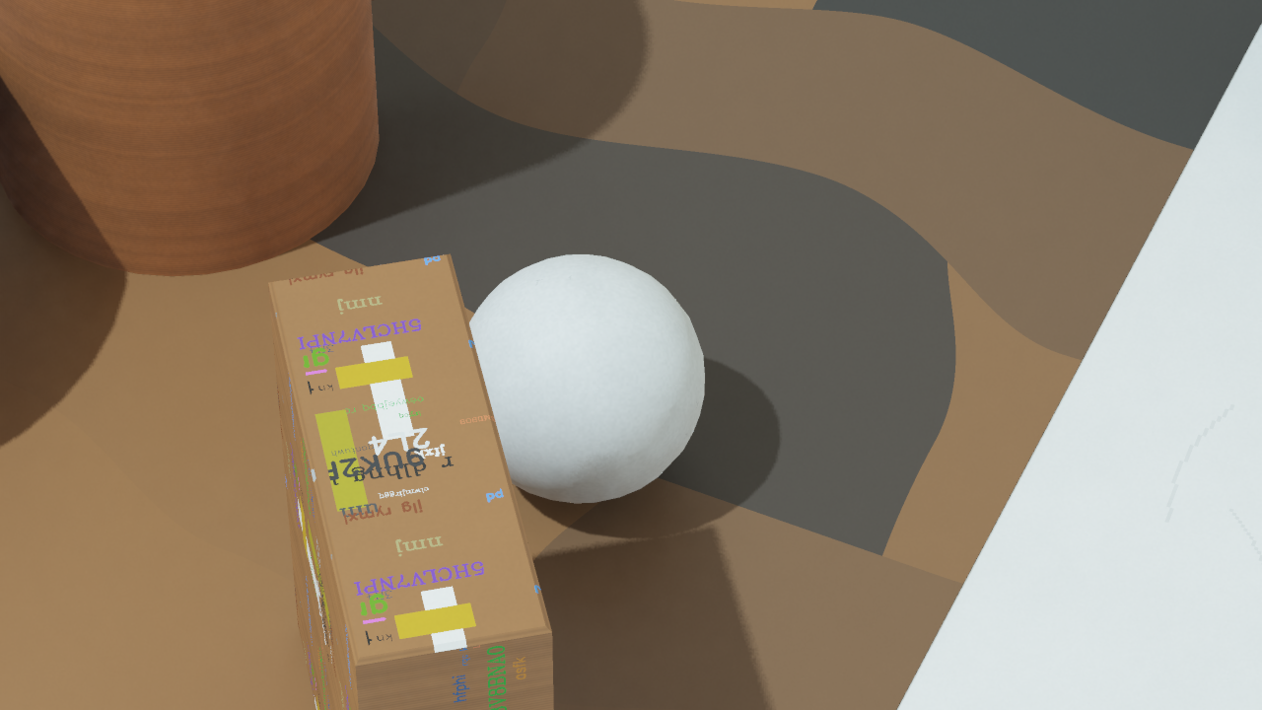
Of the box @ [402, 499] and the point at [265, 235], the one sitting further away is the point at [265, 235].
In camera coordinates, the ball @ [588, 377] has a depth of 28.8 in.
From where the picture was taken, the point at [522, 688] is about 25.2 in away.
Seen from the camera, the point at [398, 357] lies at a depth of 26.3 in.
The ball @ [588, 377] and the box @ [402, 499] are 3.5 in apart.
